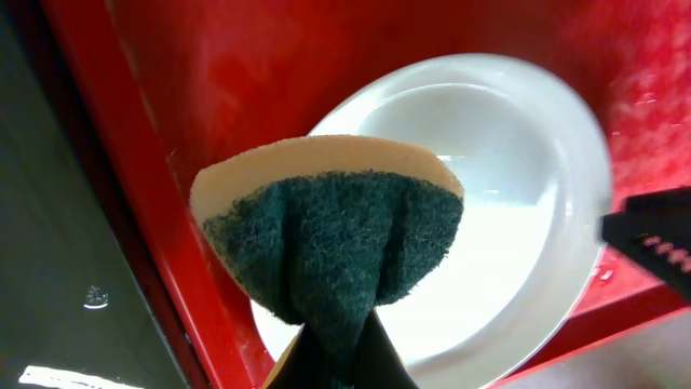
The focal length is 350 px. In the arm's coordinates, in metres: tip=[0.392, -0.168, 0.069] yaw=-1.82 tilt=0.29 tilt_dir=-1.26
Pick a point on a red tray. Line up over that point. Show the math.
Red tray: pixel (212, 76)
Where the gripper would land: (306, 221)
Error right in the image ~ -0.035 m
Error up in the image ~ 0.064 m
Image right, in the arm's axes = (cos(yaw), sin(yaw)) = (cos(-1.82), sin(-1.82)) = (-0.247, -0.969)
Image up, in the arm's axes = (-sin(yaw), cos(yaw)) = (0.969, -0.247)
Move = error right * image right + error up * image up = -0.035 * (-0.247, -0.969) + 0.064 * (0.969, -0.247) = (0.071, 0.018) m
Target = tip + move = (0.392, -0.168) + (0.071, 0.018) = (0.463, -0.150) m
Length of the move = sqrt(0.071**2 + 0.018**2) = 0.073 m
Lined up already (within 0.02 m)? 0.073 >= 0.02, so no
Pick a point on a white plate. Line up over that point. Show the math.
White plate: pixel (476, 106)
Where the gripper would land: (306, 221)
Error right in the image ~ 0.082 m
Error up in the image ~ 0.052 m
Image right, in the arm's axes = (cos(yaw), sin(yaw)) = (cos(-1.82), sin(-1.82)) = (-0.247, -0.969)
Image up, in the arm's axes = (-sin(yaw), cos(yaw)) = (0.969, -0.247)
Move = error right * image right + error up * image up = 0.082 * (-0.247, -0.969) + 0.052 * (0.969, -0.247) = (0.030, -0.092) m
Target = tip + move = (0.392, -0.168) + (0.030, -0.092) = (0.422, -0.260) m
Length of the move = sqrt(0.030**2 + (-0.092)**2) = 0.097 m
Lined up already (within 0.02 m)? 0.097 >= 0.02, so no
